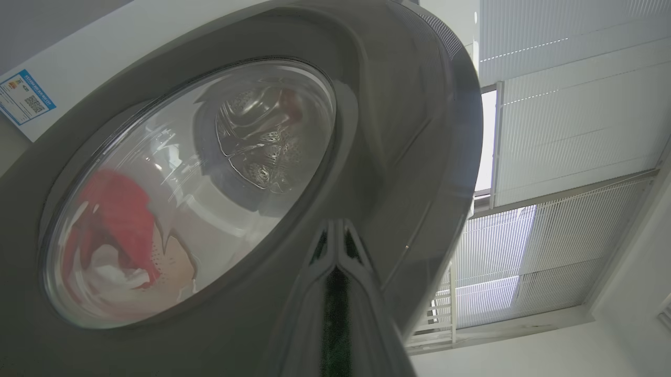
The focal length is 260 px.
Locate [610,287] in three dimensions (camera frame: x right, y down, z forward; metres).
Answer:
(2.294, 0.716, 2.018)

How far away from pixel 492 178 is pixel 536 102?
485mm

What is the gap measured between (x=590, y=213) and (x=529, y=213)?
452 millimetres

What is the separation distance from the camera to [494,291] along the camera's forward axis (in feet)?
7.537

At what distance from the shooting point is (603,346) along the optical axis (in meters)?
2.031

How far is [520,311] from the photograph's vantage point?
247.1 cm

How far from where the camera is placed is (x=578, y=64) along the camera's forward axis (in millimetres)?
1231

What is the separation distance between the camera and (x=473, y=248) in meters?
1.998

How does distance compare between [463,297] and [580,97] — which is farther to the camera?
[463,297]

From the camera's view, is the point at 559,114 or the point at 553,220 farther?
the point at 553,220

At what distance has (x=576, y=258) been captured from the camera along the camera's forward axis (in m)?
2.038

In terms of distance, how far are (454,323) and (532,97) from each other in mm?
2073

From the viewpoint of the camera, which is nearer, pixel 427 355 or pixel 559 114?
pixel 559 114

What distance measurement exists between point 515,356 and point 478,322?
0.404m

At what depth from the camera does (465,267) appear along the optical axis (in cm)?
213.0

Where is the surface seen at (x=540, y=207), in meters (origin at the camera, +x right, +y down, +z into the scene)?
(1.434, 0.032, 1.764)

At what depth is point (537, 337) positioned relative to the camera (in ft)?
7.570
